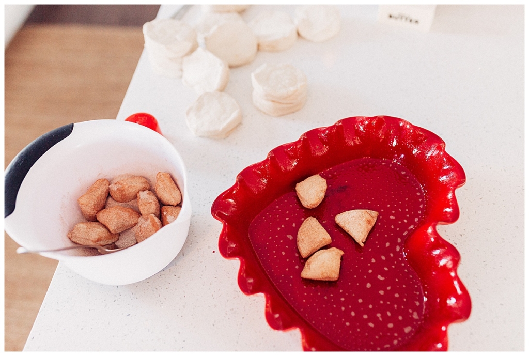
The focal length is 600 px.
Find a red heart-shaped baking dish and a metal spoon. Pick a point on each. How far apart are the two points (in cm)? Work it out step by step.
Red heart-shaped baking dish: at (370, 274), depth ≈ 57.0 cm
Metal spoon: at (99, 249), depth ≈ 56.8 cm
Gap in the image plane ≈ 25.9 cm
Depth gap = 57.0 - 56.8 = 0.2 cm
Straight-line distance = √(gap in the image plane² + depth gap²) = √(25.9² + 0.2²) = 25.9 cm
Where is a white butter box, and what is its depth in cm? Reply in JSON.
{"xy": [407, 16], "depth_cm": 78.6}
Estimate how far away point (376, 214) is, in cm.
60.0
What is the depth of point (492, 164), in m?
0.66
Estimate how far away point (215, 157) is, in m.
0.68
